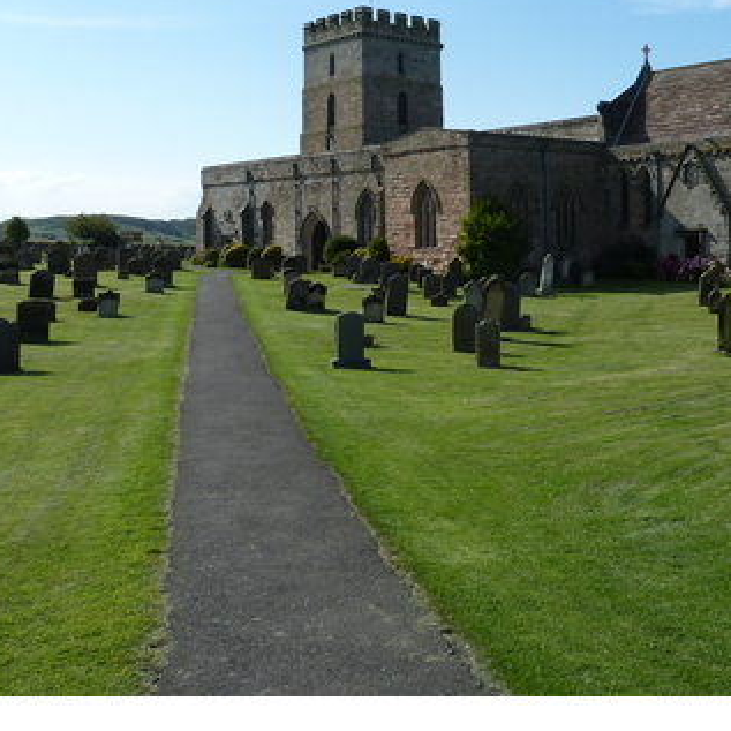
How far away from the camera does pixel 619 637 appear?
6.19 metres

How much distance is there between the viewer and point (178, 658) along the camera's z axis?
6.01m

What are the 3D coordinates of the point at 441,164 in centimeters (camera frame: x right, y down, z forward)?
(278, -735, 3883)

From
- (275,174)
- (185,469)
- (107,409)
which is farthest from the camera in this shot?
(275,174)

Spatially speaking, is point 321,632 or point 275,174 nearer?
point 321,632

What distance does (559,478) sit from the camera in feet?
32.7

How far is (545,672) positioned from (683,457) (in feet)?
18.2

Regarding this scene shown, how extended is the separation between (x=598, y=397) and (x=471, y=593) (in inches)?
316

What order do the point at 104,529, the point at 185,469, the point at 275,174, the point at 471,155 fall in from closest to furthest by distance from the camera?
1. the point at 104,529
2. the point at 185,469
3. the point at 471,155
4. the point at 275,174

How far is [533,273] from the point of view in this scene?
125ft

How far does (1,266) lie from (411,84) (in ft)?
95.7

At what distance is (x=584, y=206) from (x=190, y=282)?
15.0 meters

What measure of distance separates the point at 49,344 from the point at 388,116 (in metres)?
40.1

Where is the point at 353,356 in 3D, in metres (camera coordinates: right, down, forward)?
(-0.18, -0.15, 17.09)

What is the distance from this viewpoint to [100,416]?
1314cm

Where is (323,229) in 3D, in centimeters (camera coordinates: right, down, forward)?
(-192, -627, 4944)

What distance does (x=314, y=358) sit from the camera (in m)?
18.2

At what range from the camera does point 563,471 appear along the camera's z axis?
10.2m

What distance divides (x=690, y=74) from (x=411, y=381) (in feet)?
95.5

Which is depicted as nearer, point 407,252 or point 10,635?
point 10,635

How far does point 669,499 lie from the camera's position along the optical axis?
9.21 metres

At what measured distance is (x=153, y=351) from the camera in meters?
19.4
